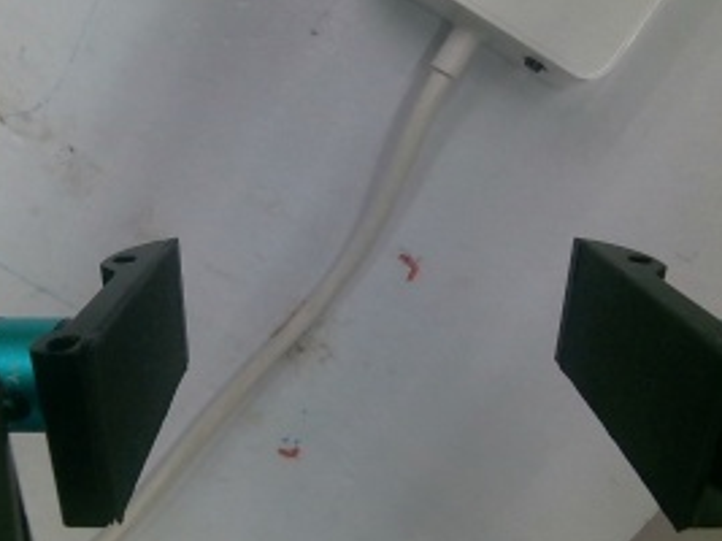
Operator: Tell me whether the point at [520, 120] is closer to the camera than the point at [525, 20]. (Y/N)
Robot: N
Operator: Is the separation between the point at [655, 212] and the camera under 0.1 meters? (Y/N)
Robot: N
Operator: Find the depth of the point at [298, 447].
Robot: 0.251 meters
